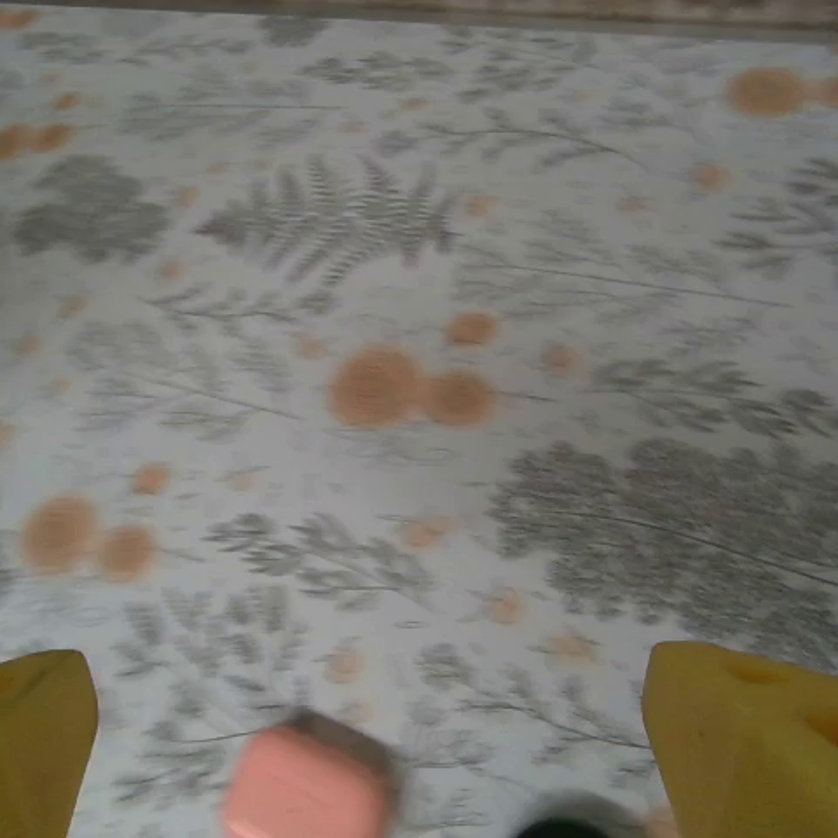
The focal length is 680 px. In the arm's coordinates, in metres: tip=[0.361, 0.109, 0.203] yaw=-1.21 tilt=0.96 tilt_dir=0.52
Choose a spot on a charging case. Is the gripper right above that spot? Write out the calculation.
Charging case: pixel (304, 783)
Where the gripper would land: (477, 746)
Gap right in the image ≈ -0.061 m
Gap up in the image ≈ -0.011 m
Image right, in the arm's axes = (cos(yaw), sin(yaw)) = (cos(-1.21), sin(-1.21)) = (0.353, -0.936)
Image up, in the arm's axes = (-sin(yaw), cos(yaw)) = (0.936, 0.353)
Move = gap right × image right + gap up × image up = -0.061 × (0.353, -0.936) + (-0.011) × (0.936, 0.353) = (-0.032, 0.053) m
New position = tip + move = (0.361, 0.109) + (-0.032, 0.053) = (0.329, 0.162) m
Distance to move = √((-0.032)² + 0.053²) = 0.062 m
Lined up (within 0.02 m)? 0.062 ≥ 0.02, so no
